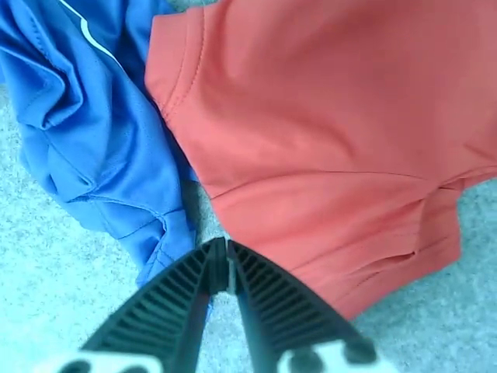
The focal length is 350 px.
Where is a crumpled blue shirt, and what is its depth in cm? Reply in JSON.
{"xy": [94, 132], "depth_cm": 16.4}
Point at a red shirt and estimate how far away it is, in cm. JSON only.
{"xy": [326, 140], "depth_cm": 20.4}
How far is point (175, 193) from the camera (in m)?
0.198
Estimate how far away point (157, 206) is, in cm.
19.4
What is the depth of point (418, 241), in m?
0.200
